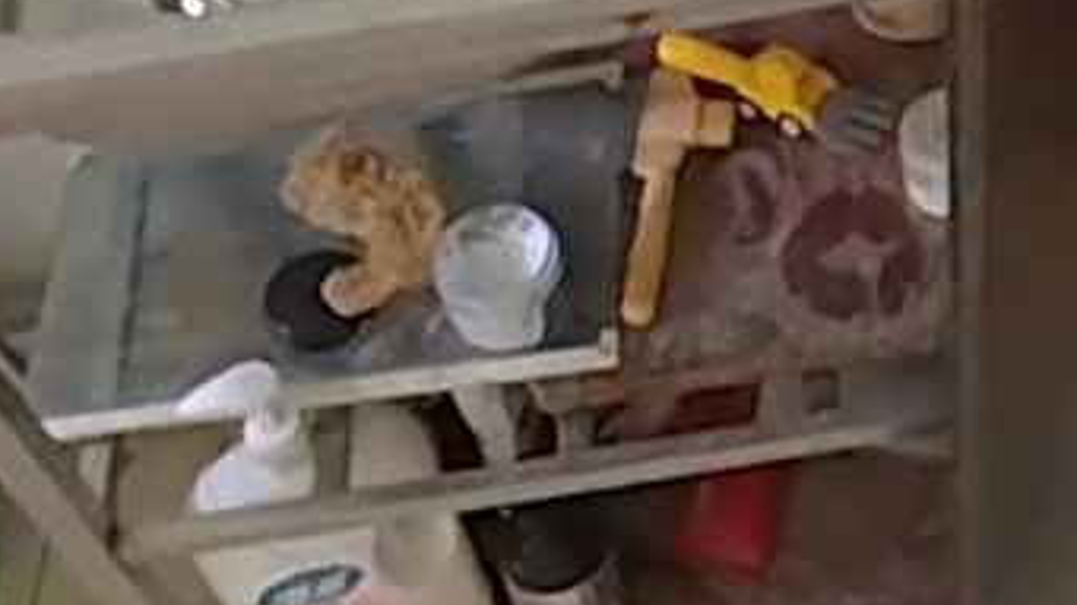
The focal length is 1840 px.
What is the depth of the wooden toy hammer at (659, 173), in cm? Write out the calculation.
Edges: (693, 82), (638, 331)
Actual size across the line of sight ≈ 15.3 cm
Size in pixels = √((693 − 638)² + (331 − 82)²) = 255 px
Distance = focal length × actual size ÷ size in pixels = 1840 × 15.3 ÷ 255 = 110.4 cm
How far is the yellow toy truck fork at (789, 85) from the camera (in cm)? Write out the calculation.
Edges: (664, 31), (891, 145)
Actual size across the line of sight ≈ 15.7 cm
Size in pixels = √((891 − 664)² + (145 − 31)²) = 254 px
Distance = focal length × actual size ÷ size in pixels = 1840 × 15.7 ÷ 254 = 113.7 cm
